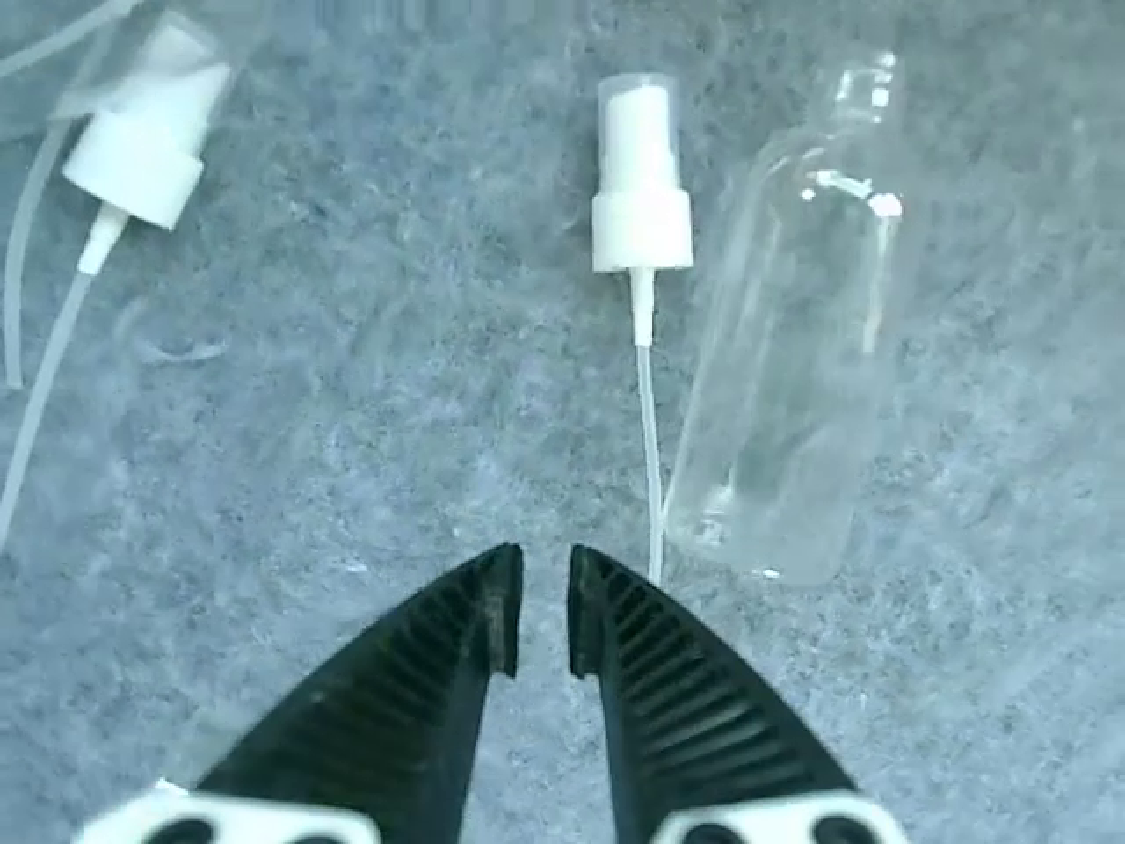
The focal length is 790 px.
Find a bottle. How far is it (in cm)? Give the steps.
Position in the image: (811, 268)
Edge pixels: (754, 572), (849, 57)
Apparent size = sqrt((849 - 754)**2 + (572 - 57)**2) = 524 px
Real size ~ 13.1 cm
Depth = focal length * real size / apparent size = 790 * 13.1 / 524 = 19.8 cm
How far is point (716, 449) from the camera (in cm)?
20.4
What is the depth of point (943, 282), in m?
0.203
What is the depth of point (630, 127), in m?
0.181
